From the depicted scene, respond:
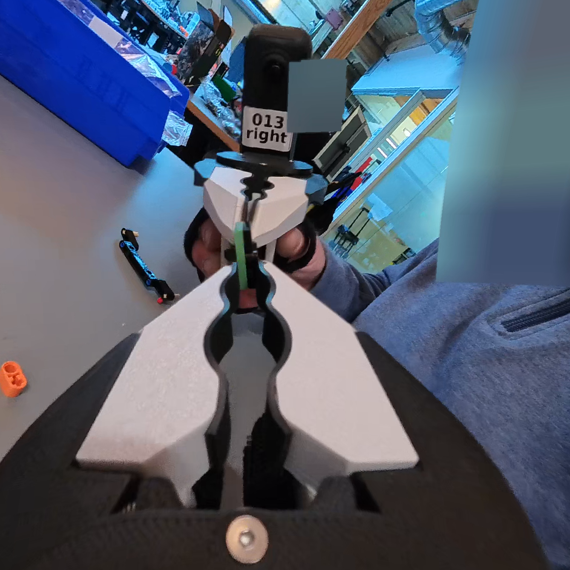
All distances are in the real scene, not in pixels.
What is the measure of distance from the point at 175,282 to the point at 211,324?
242mm

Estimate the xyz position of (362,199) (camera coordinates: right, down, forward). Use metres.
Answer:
(0.907, -1.026, 4.367)

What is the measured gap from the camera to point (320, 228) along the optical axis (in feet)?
7.586

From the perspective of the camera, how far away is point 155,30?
4.922 metres

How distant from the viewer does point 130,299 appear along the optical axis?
0.837 ft

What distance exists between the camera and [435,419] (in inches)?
2.89

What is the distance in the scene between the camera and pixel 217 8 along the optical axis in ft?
5.951

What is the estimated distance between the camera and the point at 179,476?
0.213 feet

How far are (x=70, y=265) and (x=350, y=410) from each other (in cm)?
23.6

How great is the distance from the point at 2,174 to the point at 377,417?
0.317 metres

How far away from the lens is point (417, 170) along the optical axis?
13.882ft

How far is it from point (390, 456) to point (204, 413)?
0.122ft

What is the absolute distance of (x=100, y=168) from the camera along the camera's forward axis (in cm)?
37.4

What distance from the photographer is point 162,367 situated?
3.13 inches

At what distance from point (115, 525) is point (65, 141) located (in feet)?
1.390

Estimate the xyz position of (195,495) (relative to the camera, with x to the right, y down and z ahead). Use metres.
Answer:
(-0.050, 0.116, 0.177)

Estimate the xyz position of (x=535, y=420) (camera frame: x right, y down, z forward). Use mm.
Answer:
(135, 75, 199)
